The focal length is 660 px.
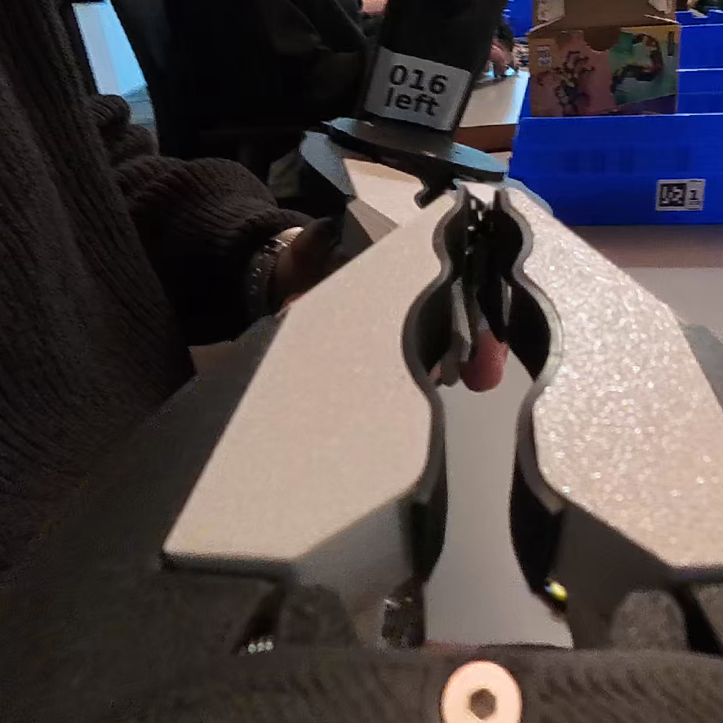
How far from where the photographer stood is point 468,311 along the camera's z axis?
151mm

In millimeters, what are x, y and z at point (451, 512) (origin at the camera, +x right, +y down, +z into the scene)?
(44, 66, 314)

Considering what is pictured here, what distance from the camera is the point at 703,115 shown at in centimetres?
46.5

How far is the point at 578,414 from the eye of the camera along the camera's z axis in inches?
3.07

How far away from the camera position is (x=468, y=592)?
278mm

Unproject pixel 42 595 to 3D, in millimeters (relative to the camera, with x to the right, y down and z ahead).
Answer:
(-28, 20, 72)

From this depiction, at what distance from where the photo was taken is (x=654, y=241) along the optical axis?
515 millimetres

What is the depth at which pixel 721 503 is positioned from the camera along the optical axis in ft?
0.219

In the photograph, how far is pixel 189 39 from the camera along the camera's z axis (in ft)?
3.394

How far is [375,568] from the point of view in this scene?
0.075 metres

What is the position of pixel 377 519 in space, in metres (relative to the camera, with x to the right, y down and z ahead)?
(0.002, 0.016, 0.072)

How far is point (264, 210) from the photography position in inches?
14.34
